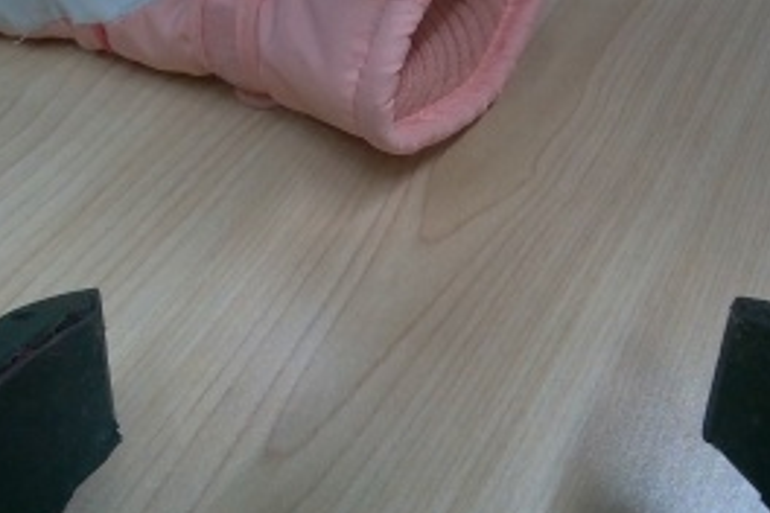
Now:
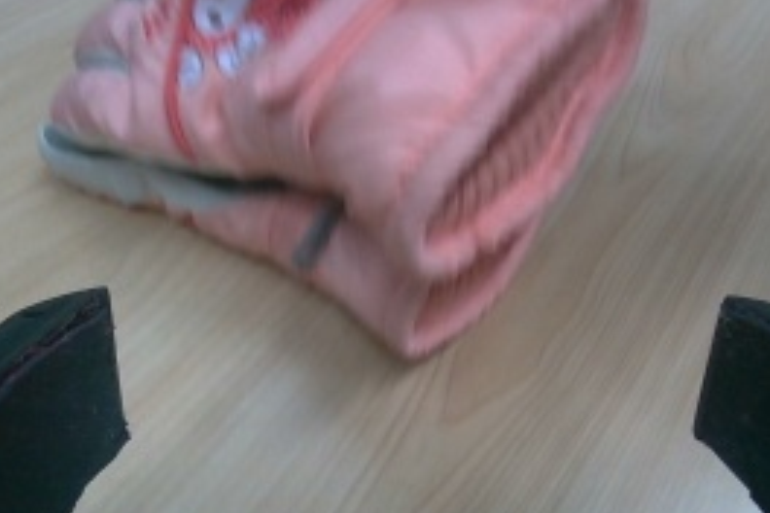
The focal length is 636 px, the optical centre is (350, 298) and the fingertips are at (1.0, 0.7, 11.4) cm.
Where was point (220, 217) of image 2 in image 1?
[139, 20]
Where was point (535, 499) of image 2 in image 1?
[540, 322]
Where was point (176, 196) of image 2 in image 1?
[83, 5]
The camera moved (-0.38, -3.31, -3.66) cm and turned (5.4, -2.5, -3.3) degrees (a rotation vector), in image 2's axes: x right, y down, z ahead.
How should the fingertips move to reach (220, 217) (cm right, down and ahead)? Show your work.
In image 1: (139, 20)
Lens distortion: small
With the camera's turn undone = (139, 20) rotated by (-5.4, 2.5, 3.3) degrees = (190, 82)
Shift in y = 82 - 217 = -135 px
Pixels from centre = 82 - 298 = -216 px
Depth = (focal length × move down - pixels from centre × move ahead) / shift = (636 × (-3.31) - (-216) × (-3.66)) / (-135) = (-2105.16 - 790.56) / (-135) = -2895.72 / (-135) = 21.4 cm
Right of the camera = (x - centre x) × depth / focal length = (220 - 350) × 21.4 / 636 = -4.4 cm
Down from the camera = (y - centre y) × depth / focal length = (217 - 298) × 21.4 / 636 = -2.7 cm
From the fingertips = (right, down, depth) - fingertips = (-4.4, -2.7, 21.4) - (1.0, 0.7, 11.4) = (-5.4, -3.4, 10.0) cm
Between the fingers? no
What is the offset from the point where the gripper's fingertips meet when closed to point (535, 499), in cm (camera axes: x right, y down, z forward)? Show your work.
In image 1: (540, 322)
Lens distortion: small
With the camera's turn undone = (540, 322) rotated by (-5.4, 2.5, 3.3) degrees = (569, 395)
Shift in y = 395 - 499 = -104 px
Pixels from centre = 395 - 298 = 97 px
Depth = (focal length × move down - pixels from centre × move ahead) / shift = (636 × (-3.31) - 97 × (-3.66)) / (-104) = (-2105.16 - (-355.02)) / (-104) = -1750.14 / (-104) = 16.8 cm
Right of the camera = (x - centre x) × depth / focal length = (535 - 350) × 16.8 / 636 = 4.9 cm
Down from the camera = (y - centre y) × depth / focal length = (499 - 298) × 16.8 / 636 = 5.3 cm
From the fingertips = (right, down, depth) - fingertips = (4.9, 5.3, 16.8) - (1.0, 0.7, 11.4) = (3.9, 4.6, 5.4) cm
Between the fingers? no
